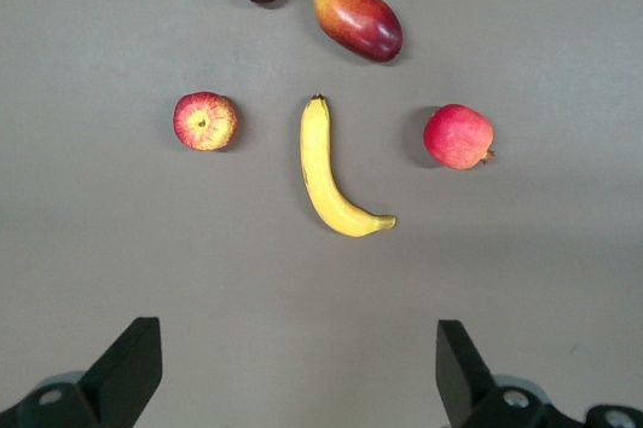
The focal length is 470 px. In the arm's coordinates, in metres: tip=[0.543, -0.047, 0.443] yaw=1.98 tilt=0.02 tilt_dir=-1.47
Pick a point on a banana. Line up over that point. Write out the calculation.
Banana: pixel (343, 217)
Going straight down, the gripper lands at: (327, 190)
Gap right in the image ≈ 0.019 m
Gap up in the image ≈ -0.033 m
Image right, in the arm's axes = (cos(yaw), sin(yaw)) = (cos(1.98), sin(1.98)) = (-0.398, 0.917)
Image up, in the arm's axes = (-sin(yaw), cos(yaw)) = (-0.917, -0.398)
Move = gap right × image right + gap up × image up = 0.019 × (-0.398, 0.917) + (-0.033) × (-0.917, -0.398) = (0.023, 0.031) m
Target = tip + move = (0.543, -0.047) + (0.023, 0.031) = (0.566, -0.016) m
Distance to move = √(0.023² + 0.031²) = 0.039 m
Lined up before moving (within 0.02 m)? 0.039 ≥ 0.02, so no
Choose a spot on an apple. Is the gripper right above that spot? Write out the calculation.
Apple: pixel (204, 114)
Going straight down, the gripper lands at: (327, 190)
Gap right in the image ≈ -0.139 m
Gap up in the image ≈ 0.096 m
Image right, in the arm's axes = (cos(yaw), sin(yaw)) = (cos(1.98), sin(1.98)) = (-0.398, 0.917)
Image up, in the arm's axes = (-sin(yaw), cos(yaw)) = (-0.917, -0.398)
Move = gap right × image right + gap up × image up = -0.139 × (-0.398, 0.917) + 0.096 × (-0.917, -0.398) = (-0.033, -0.166) m
Target = tip + move = (0.543, -0.047) + (-0.033, -0.166) = (0.510, -0.213) m
Distance to move = √((-0.033)² + (-0.166)²) = 0.169 m
Lined up (within 0.02 m)? 0.169 ≥ 0.02, so no
